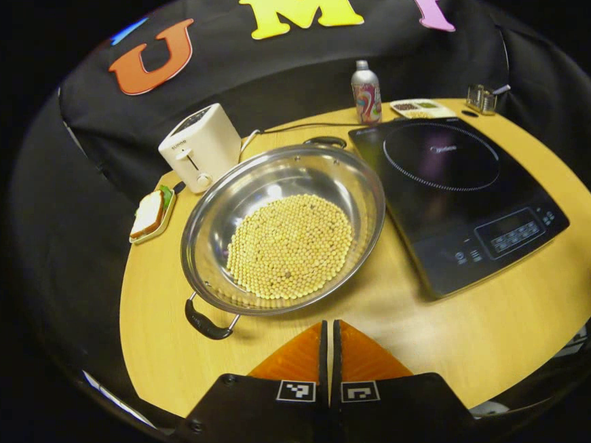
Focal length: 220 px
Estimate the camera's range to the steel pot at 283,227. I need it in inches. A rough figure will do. Roughly 12 inches.
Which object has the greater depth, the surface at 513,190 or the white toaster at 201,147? Looks like the white toaster at 201,147.
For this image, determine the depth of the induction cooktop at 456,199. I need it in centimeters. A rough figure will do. That's 20 centimeters.
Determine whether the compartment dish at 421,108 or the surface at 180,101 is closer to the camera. the compartment dish at 421,108
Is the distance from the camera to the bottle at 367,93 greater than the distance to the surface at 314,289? yes
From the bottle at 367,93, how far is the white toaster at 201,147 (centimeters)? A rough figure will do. Estimated: 35 centimeters.
